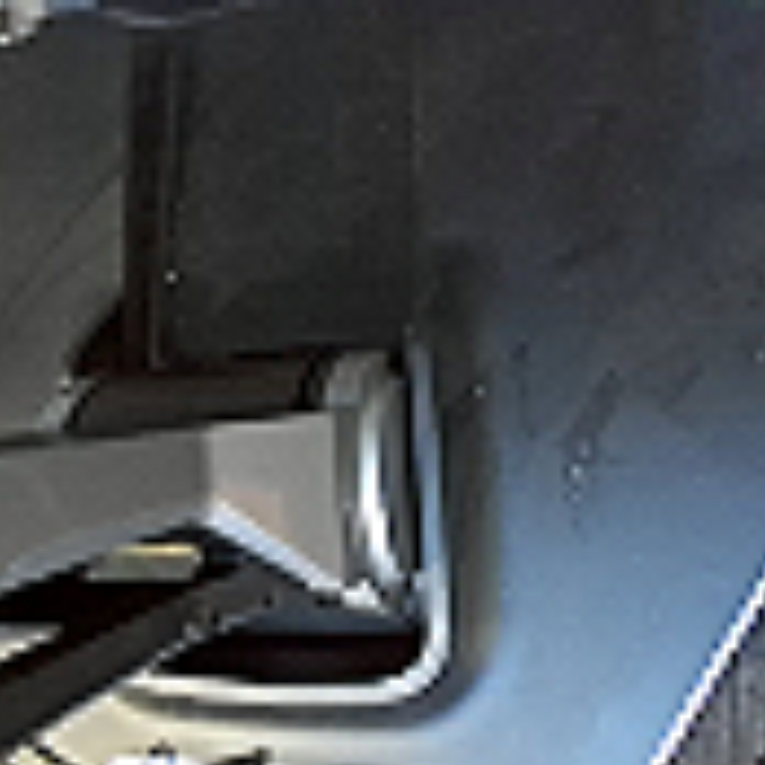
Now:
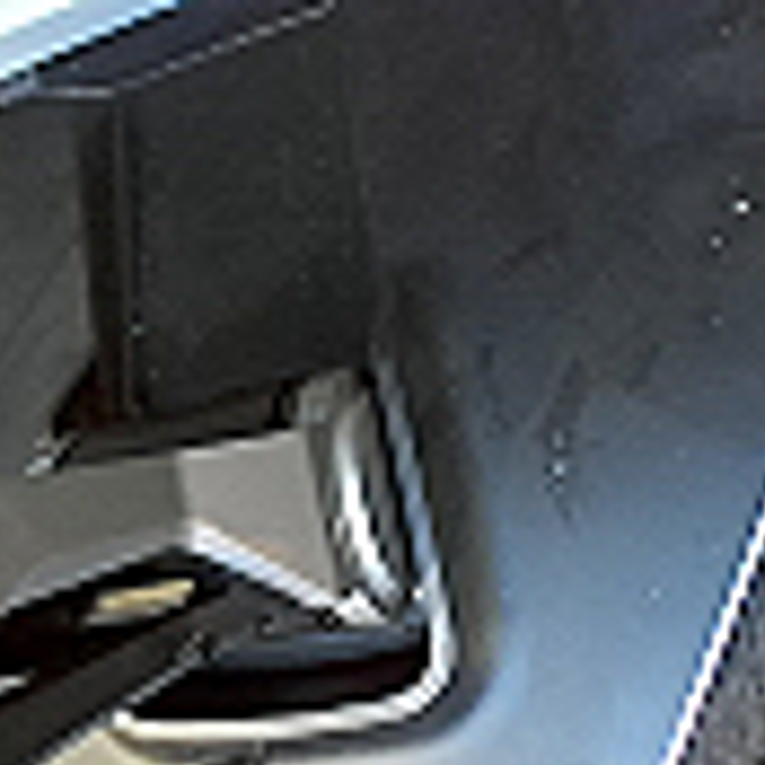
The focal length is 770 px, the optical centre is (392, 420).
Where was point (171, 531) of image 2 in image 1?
[192, 506]
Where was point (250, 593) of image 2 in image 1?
[262, 575]
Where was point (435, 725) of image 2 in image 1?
[422, 711]
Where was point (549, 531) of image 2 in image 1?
[560, 540]
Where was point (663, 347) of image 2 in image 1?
[703, 372]
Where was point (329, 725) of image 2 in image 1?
[323, 700]
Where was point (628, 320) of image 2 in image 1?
[672, 340]
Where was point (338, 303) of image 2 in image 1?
[377, 277]
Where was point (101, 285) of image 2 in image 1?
[137, 225]
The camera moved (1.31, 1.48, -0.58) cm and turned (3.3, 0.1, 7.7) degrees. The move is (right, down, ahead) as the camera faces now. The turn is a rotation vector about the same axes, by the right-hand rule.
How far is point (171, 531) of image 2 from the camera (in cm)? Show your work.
Match in image 1: (192, 506)
Lens distortion: small
With the camera's turn undone = (192, 506) rotated by (-3.3, -0.1, -7.7) degrees = (205, 578)
Shift in y = 578 − 531 = 47 px
Pixels from centre = 578 − 420 = 158 px
Depth = (focal length × move down − pixels from centre × move ahead) ÷ shift = (770 × 1.48 − 158 × (-0.58)) ÷ 47 = (1139.6 − (-91.64)) ÷ 47 = 1231.24 ÷ 47 = 26.2 cm
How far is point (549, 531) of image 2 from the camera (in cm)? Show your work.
Match in image 1: (560, 540)
Lens distortion: small
With the camera's turn undone = (560, 540) rotated by (-3.3, -0.1, -7.7) degrees = (578, 562)
Shift in y = 562 − 531 = 31 px
Pixels from centre = 562 − 420 = 142 px
Depth = (focal length × move down − pixels from centre × move ahead) ÷ shift = (770 × 1.48 − 142 × (-0.58)) ÷ 31 = (1139.6 − (-82.36)) ÷ 31 = 1221.96 ÷ 31 = 39.4 cm
